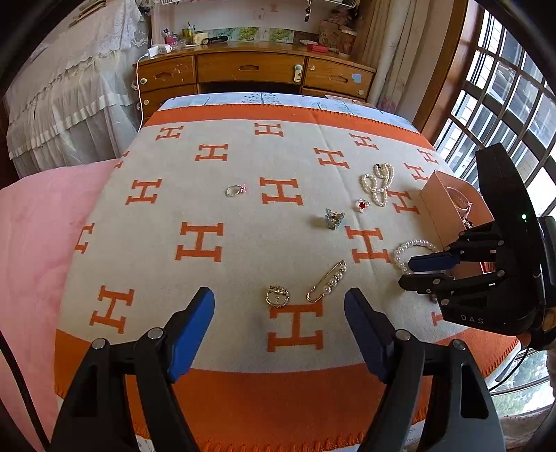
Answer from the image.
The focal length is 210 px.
Along the viewing direction, how far away is the wooden dresser seen at [250, 73], in inches? Don't use digits. Answer: thirty inches
Camera distance of the blue flower clip seen at [334, 218], in inches? Don't use digits. Answer: nine inches
Check if the red stone seen at [362, 205] is closer to camera than the surface at [286, 121]. (yes/no) Answer: yes
